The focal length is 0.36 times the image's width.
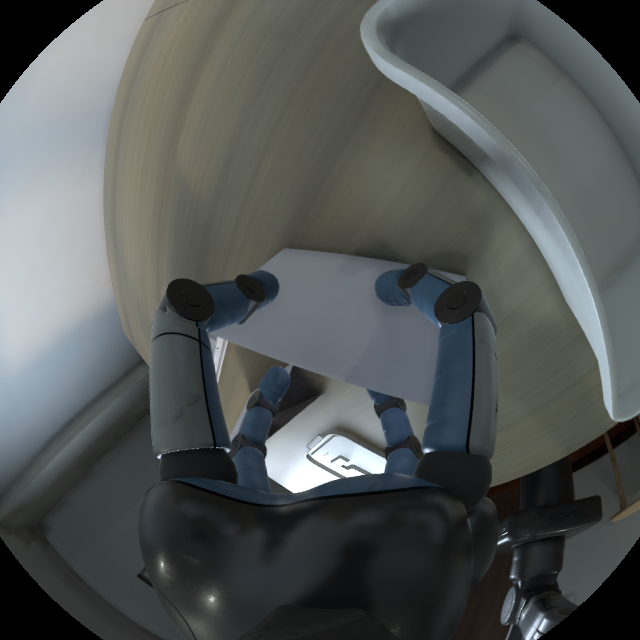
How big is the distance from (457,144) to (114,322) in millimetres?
1377

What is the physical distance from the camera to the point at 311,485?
0.611m

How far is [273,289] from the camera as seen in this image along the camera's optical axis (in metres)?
0.111

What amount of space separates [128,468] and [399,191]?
231.7 centimetres

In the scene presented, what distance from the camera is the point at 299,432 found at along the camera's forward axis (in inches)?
16.94

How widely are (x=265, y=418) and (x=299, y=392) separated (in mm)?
230

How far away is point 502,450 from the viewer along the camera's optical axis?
232 mm

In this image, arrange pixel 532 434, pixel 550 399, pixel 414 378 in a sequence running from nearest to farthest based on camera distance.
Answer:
pixel 414 378 < pixel 550 399 < pixel 532 434

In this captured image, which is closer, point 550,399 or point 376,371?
point 376,371

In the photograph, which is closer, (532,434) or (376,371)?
(376,371)

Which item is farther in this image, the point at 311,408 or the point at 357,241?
the point at 311,408

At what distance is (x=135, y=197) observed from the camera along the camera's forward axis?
32.1cm

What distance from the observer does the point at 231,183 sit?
0.223 m

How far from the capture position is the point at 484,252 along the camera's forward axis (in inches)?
6.01

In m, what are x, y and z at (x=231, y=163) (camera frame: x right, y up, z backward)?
(-0.100, 0.178, -0.210)

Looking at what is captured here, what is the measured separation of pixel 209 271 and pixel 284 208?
0.166m

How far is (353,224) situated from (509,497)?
2.615m

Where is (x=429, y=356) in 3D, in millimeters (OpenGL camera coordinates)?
(58, -19, -114)

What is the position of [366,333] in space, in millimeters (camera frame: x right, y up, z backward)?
(27, -8, -132)

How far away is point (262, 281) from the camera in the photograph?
10.4 centimetres

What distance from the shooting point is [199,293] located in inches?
2.70

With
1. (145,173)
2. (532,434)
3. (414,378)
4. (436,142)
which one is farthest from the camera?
(145,173)

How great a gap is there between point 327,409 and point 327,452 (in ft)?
0.479
